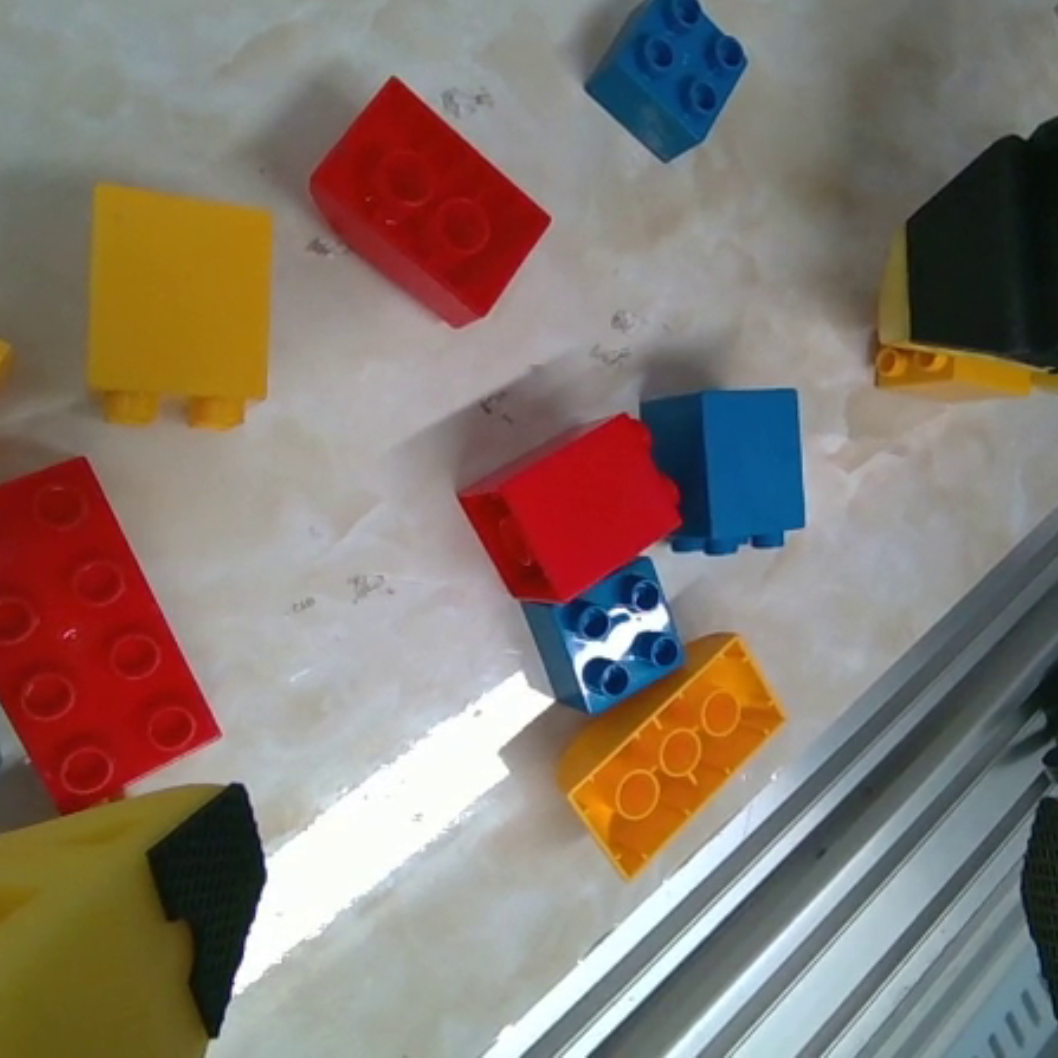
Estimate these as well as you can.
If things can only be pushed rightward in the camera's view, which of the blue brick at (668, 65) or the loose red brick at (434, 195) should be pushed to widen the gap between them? the blue brick
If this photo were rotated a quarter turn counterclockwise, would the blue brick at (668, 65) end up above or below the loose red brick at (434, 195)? above
